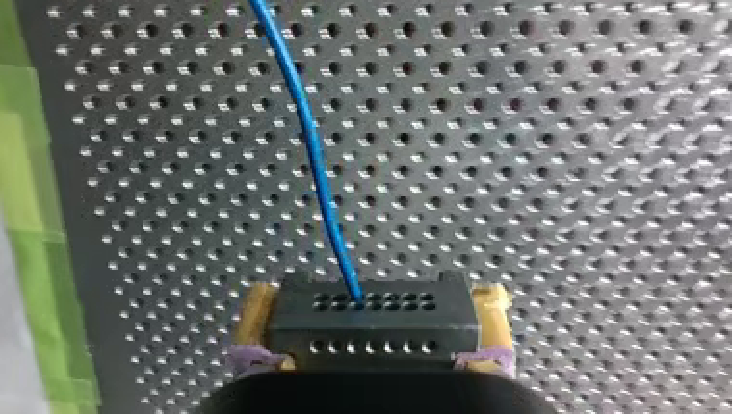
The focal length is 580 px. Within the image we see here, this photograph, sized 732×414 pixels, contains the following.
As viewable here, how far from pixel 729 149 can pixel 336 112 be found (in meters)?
0.218

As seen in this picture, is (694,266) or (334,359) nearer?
(334,359)

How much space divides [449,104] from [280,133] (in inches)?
3.87

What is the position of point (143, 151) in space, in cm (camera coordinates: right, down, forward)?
(-13.3, -3.3, 35.0)

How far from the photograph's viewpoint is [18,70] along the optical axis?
13.18 inches

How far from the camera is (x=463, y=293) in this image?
12.2cm

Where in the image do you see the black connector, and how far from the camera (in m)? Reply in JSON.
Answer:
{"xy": [370, 328], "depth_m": 0.112}

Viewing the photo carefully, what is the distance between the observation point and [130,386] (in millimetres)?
434

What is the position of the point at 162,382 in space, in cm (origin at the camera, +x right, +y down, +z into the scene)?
(-15.1, 13.0, 43.0)

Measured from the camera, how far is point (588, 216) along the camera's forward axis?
0.348 metres

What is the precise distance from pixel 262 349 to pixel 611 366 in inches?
13.58

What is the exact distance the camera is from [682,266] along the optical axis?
0.354 meters

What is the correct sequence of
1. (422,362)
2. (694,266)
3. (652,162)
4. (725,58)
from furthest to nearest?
(694,266)
(652,162)
(725,58)
(422,362)

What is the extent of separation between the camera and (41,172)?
1.187ft

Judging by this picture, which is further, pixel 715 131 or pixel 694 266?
pixel 694 266

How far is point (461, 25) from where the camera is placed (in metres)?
0.304

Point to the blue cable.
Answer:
(314,149)

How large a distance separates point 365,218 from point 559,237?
0.392 ft

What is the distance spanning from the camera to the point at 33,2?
318 millimetres
